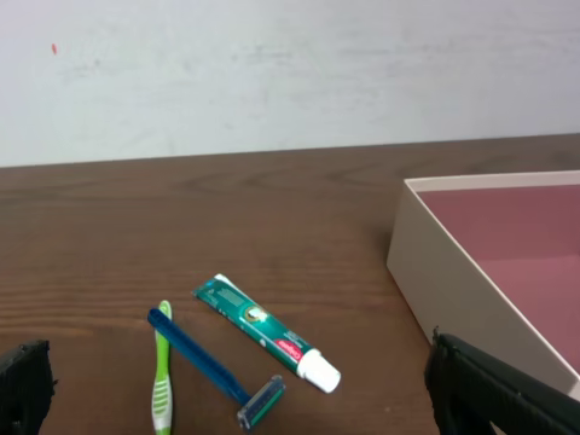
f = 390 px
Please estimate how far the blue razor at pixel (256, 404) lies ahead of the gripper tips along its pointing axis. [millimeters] 100 millimeters more.
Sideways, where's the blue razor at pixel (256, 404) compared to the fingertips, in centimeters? Maybe 1.7 centimeters right.
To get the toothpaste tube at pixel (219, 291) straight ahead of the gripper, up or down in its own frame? You'd move down.
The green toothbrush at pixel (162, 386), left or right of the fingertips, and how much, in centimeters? 4.4 centimeters left or so.
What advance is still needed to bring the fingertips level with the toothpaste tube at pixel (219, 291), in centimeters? Around 20.1 centimeters forward.
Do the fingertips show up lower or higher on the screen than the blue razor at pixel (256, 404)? The fingertips are higher in the image.
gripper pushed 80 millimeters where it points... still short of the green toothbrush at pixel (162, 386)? yes
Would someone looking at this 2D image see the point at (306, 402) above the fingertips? No.
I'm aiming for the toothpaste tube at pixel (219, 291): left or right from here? Left, no doubt.
